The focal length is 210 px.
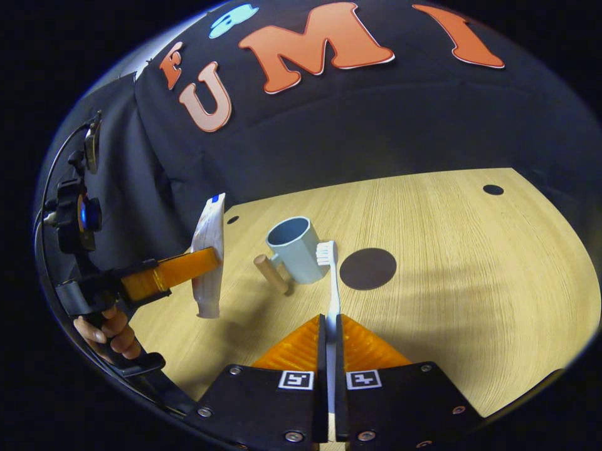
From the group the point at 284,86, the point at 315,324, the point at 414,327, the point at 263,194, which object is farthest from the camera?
the point at 263,194

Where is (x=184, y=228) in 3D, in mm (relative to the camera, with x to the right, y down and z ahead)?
(-612, 11, 930)

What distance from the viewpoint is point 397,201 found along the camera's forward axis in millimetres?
429

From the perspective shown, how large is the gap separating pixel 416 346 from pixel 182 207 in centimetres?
105.7

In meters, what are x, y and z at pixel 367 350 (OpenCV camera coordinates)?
(0.034, 0.079, 0.087)

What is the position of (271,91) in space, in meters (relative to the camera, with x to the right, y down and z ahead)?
(-0.103, -0.441, 0.457)

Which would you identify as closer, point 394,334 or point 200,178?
point 394,334

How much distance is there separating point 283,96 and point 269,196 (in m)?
0.452

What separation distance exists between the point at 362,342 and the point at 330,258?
0.092 meters

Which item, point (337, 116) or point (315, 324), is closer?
point (315, 324)

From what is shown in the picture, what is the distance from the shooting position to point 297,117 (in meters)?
0.505

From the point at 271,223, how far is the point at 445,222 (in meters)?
0.453

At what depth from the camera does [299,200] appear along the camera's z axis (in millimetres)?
631

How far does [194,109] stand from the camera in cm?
59.8

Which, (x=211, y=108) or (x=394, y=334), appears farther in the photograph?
(x=211, y=108)

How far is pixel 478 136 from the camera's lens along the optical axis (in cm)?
30.5

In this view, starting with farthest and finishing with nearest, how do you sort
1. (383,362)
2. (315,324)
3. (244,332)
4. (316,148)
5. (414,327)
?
(316,148) > (244,332) > (414,327) > (315,324) > (383,362)

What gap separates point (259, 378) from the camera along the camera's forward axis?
6.0cm

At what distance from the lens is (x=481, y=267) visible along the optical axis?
0.194 m

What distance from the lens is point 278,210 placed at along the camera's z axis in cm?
64.1

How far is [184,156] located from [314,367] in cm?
104.5

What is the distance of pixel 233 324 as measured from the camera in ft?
1.036

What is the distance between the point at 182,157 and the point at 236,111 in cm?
45.5
